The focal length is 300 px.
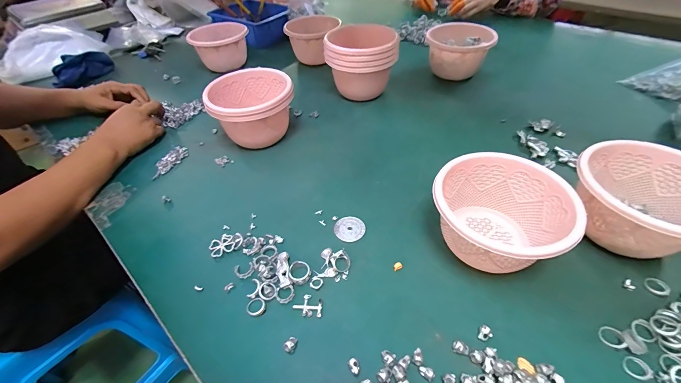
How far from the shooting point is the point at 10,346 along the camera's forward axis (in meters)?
0.526

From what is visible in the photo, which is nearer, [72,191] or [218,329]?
[218,329]

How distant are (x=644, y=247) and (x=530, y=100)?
0.380 meters

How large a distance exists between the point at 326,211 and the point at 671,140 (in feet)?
1.964

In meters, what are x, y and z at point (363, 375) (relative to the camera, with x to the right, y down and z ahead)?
(0.022, 0.179, 0.293)

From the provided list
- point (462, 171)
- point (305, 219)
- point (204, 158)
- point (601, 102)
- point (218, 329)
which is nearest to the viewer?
point (218, 329)

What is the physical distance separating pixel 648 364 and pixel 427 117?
0.465 m

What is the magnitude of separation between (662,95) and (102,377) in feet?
5.397

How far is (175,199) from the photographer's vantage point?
0.479 meters

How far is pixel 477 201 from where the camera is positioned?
425 millimetres

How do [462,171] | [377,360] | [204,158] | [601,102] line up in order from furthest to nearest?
[601,102] → [204,158] → [462,171] → [377,360]

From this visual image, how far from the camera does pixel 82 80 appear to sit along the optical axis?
2.540ft

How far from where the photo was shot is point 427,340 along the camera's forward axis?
0.315m

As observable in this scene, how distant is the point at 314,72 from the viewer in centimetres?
80.4

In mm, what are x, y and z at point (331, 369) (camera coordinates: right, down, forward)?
(-9, 176, 299)

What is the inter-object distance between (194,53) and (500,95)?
0.753 meters

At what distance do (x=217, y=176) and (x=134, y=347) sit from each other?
2.859 ft

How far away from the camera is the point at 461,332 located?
1.044 ft

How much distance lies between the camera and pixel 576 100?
2.020ft

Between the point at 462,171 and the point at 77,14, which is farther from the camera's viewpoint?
the point at 77,14

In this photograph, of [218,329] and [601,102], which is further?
[601,102]

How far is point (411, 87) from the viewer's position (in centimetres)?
69.2

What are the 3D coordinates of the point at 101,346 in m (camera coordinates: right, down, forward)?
(-0.775, 0.503, 0.976)
